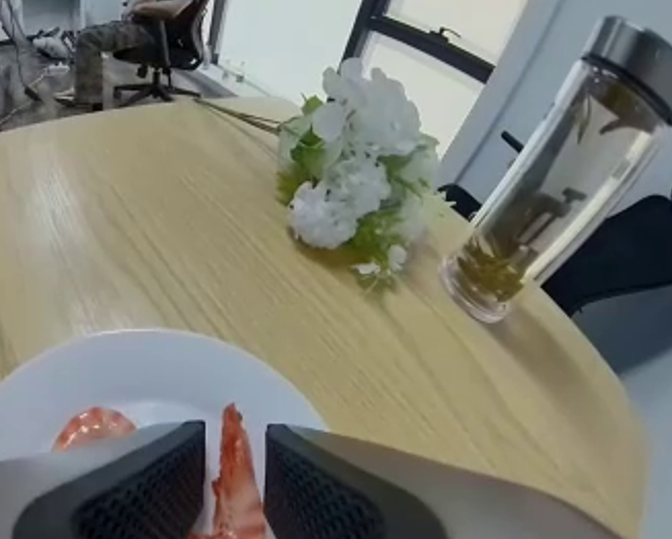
the depth at the white plate near (29,400)? (in centimeters) No need to be exact. Don't use digits. seven centimetres
Pick the farther one: the spot at (348,291) or the spot at (77,344). the spot at (348,291)
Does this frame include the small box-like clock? no
